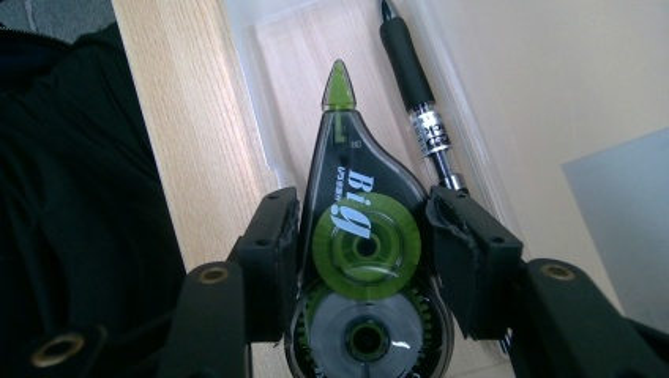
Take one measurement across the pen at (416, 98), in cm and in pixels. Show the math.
Real span ~ 1.1 cm
Endpoints: (405, 103), (431, 93)
Span in pixels = sqrt((431 - 405)**2 + (103 - 93)**2) = 28 px
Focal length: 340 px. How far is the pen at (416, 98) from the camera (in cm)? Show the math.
Distance = focal length * real span / span in pixels = 340 * 1.1 / 28 = 13.4 cm
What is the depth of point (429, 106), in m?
0.132
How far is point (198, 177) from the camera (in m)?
0.149
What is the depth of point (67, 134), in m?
0.232
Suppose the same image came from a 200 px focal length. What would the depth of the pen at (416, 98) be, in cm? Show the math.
Distance = focal length * real span / span in pixels = 200 * 1.1 / 28 = 7.9 cm
